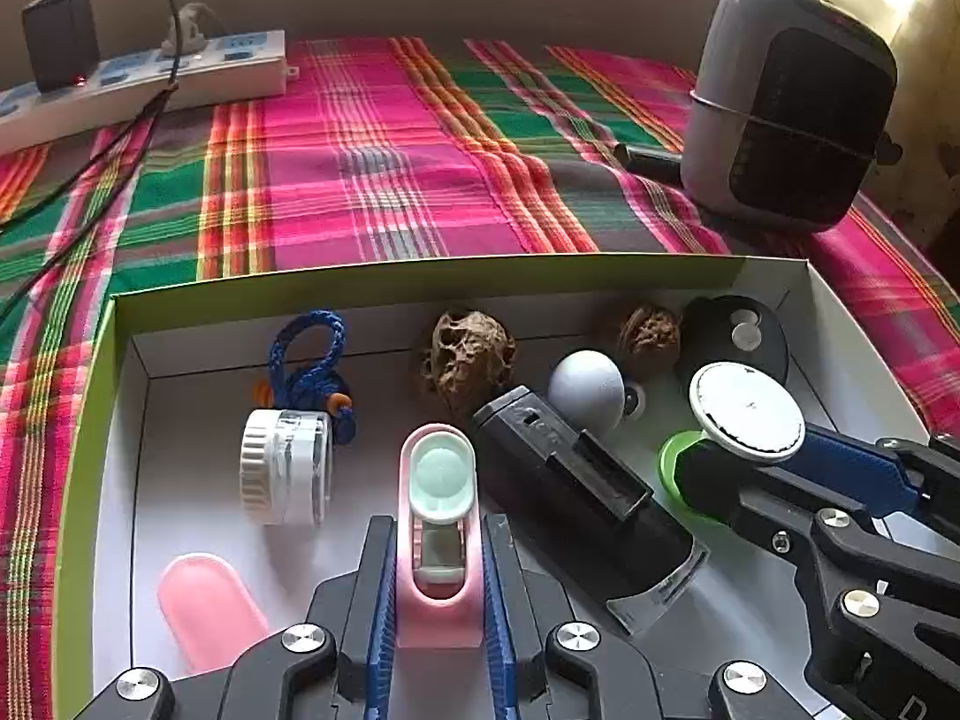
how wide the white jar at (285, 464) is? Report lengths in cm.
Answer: Roughly 2 centimeters.
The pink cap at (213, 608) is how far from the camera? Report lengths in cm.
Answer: Its depth is about 9 centimeters.
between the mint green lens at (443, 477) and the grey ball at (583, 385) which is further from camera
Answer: The grey ball is more distant.
